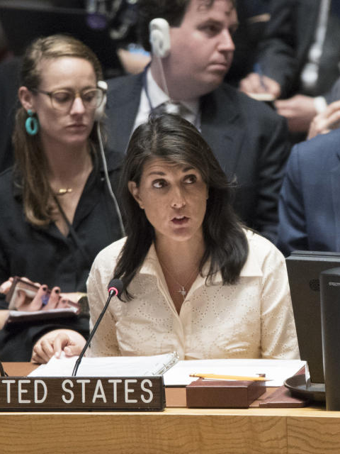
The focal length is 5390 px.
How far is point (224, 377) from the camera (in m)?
9.245
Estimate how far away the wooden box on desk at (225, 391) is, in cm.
911.2
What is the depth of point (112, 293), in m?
9.337
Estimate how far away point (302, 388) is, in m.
9.157
